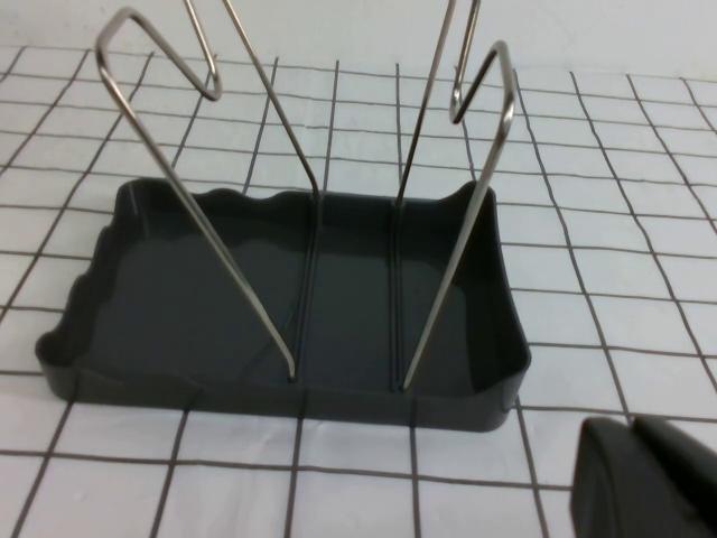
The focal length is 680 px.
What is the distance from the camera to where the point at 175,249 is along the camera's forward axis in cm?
43.1

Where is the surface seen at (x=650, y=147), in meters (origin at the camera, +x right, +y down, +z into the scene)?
(0.252, -0.117, 0.587)

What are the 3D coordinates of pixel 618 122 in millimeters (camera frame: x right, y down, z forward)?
(235, -144, 613)

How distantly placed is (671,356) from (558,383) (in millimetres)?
81

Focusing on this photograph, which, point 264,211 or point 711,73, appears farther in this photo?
point 711,73

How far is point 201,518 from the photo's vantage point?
0.306m

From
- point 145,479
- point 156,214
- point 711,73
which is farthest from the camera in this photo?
point 711,73

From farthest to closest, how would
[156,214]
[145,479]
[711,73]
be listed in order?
[711,73]
[156,214]
[145,479]

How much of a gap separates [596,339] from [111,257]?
0.296m

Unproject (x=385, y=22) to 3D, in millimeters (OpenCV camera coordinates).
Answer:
(26, -231, 606)

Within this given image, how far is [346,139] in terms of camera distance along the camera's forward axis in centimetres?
55.0

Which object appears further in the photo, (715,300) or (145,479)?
(715,300)

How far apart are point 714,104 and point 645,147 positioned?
0.435 feet

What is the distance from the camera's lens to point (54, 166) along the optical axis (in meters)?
0.477

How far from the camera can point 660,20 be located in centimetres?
63.1

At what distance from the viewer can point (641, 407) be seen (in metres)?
0.378

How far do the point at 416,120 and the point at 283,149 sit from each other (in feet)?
0.397

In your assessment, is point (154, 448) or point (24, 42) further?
point (24, 42)

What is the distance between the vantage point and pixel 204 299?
404 mm

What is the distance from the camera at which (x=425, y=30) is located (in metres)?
0.613

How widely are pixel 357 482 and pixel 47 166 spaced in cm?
31.6

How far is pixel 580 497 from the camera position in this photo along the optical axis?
116mm

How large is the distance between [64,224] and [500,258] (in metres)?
0.273
